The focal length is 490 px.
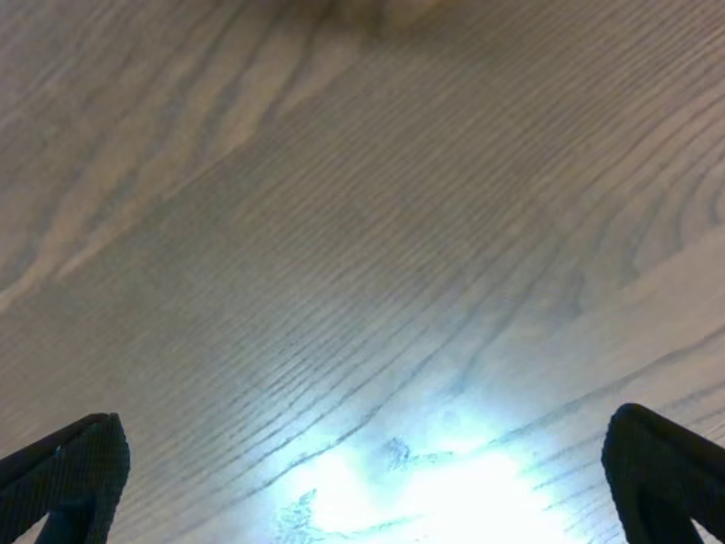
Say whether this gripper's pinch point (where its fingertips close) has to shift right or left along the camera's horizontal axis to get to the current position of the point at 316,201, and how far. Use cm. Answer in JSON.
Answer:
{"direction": "left", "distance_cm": 2.4}

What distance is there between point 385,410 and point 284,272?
0.313 ft

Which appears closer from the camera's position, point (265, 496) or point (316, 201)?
point (316, 201)

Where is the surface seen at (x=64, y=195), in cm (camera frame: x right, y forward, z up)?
(-16.3, 26.5, 4.2)

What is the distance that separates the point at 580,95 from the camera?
0.252 metres

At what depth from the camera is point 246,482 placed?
28.4cm

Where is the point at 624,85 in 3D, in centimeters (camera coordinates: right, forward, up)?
(13.5, 25.0, 9.6)

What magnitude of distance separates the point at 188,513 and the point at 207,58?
257mm

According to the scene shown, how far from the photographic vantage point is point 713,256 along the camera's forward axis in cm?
26.0

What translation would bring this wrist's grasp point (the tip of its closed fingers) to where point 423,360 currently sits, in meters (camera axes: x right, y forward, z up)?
(0.034, 0.177, -0.014)

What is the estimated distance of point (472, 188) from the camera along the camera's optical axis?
0.850 ft

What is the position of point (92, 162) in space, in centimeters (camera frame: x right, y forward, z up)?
(-14.6, 26.2, 5.9)

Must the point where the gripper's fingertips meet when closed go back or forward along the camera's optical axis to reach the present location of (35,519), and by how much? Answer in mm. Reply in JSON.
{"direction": "back", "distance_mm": 23}

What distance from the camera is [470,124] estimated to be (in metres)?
0.255

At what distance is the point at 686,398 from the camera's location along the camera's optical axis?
271mm

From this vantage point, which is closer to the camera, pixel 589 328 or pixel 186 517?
pixel 589 328

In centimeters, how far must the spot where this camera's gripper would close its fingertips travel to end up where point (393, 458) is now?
19.9

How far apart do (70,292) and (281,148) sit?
143 millimetres

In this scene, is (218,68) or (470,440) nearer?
(218,68)

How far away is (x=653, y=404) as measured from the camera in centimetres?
27.2

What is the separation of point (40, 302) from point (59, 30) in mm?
147

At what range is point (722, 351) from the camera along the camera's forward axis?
10.51 inches

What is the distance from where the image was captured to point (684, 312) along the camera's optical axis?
0.868 feet

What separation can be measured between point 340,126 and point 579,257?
145 mm

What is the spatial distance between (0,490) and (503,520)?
0.277m
